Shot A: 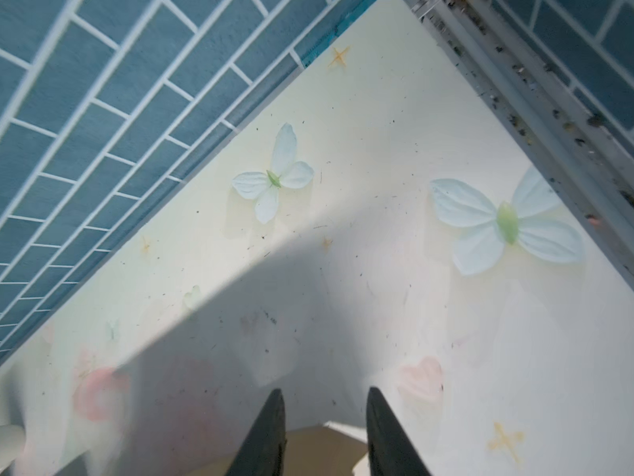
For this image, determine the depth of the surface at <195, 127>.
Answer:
14.8 inches
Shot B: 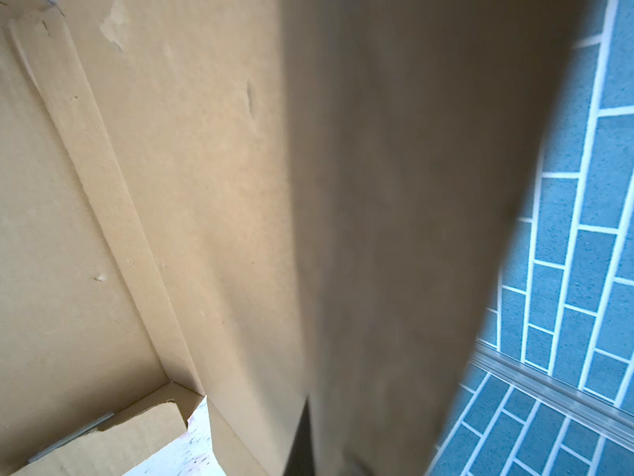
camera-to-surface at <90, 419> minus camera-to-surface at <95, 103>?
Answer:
3.5 inches
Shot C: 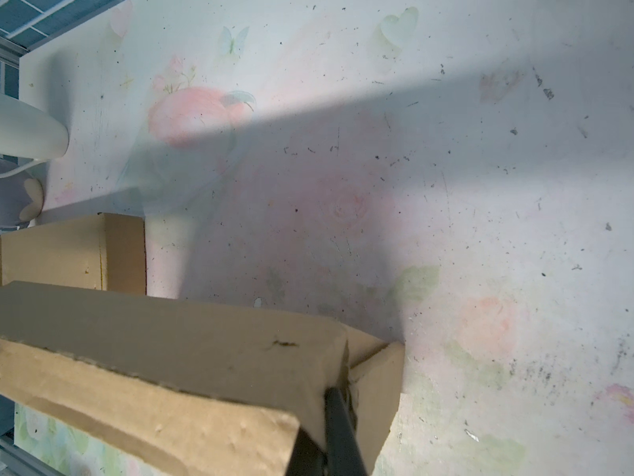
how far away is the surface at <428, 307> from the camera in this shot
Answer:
9.1 inches
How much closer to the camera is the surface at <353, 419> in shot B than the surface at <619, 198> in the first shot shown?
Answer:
4.9 inches
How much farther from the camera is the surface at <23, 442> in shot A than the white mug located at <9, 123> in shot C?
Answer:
5.2 inches
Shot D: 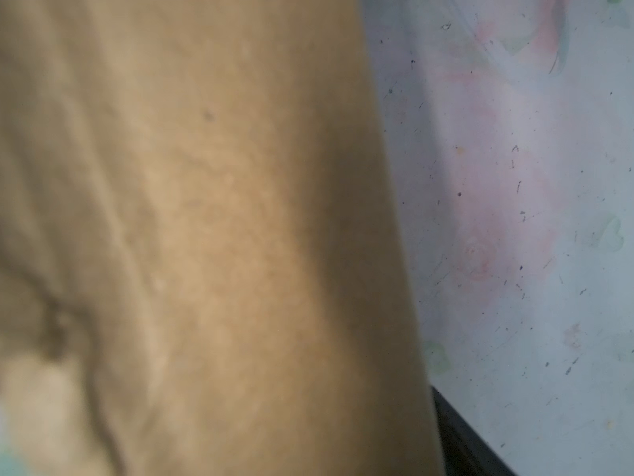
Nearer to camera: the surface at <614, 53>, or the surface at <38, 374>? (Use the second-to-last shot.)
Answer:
The surface at <38, 374>
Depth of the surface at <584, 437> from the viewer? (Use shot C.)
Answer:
7.3 inches
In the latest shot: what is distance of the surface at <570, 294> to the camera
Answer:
10.4 inches
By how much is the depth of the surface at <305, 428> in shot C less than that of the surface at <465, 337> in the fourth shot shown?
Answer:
6.9 inches
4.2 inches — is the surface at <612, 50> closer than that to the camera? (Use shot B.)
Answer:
No
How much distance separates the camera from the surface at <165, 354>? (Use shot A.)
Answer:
14.9 inches
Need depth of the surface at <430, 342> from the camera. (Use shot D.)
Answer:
9.3 inches
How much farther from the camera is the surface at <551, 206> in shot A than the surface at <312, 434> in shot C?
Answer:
5.3 inches
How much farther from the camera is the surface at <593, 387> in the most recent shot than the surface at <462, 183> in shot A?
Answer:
2.1 inches
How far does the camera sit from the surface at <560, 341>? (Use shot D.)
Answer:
10.6 inches
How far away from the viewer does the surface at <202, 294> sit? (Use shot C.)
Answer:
13.2 inches
